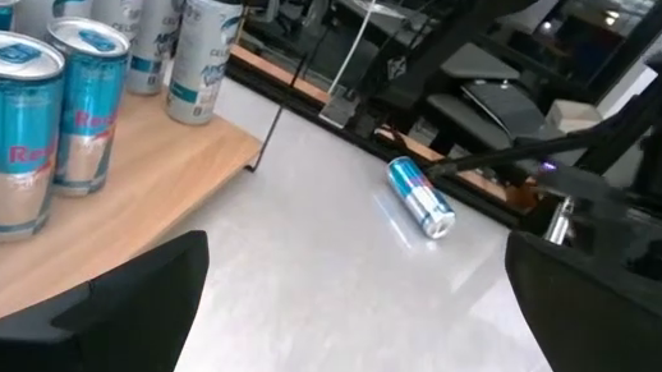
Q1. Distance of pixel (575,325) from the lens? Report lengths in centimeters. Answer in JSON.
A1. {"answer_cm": 8.4}

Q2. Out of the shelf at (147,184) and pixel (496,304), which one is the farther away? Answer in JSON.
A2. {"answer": "pixel (496,304)"}

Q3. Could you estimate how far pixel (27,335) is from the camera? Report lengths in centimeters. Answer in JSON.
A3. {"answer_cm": 5.5}

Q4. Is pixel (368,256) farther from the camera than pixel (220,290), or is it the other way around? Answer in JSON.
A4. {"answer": "pixel (368,256)"}

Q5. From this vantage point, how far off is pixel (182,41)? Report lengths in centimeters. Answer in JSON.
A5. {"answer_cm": 43.2}

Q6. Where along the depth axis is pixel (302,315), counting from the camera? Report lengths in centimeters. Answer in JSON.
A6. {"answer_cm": 40.9}

